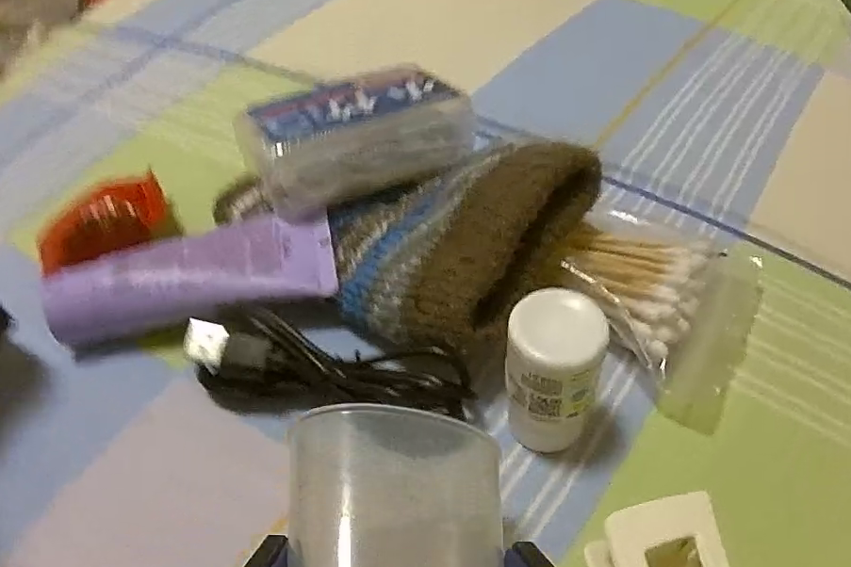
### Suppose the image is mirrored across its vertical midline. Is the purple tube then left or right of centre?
right

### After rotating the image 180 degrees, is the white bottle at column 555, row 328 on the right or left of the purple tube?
left

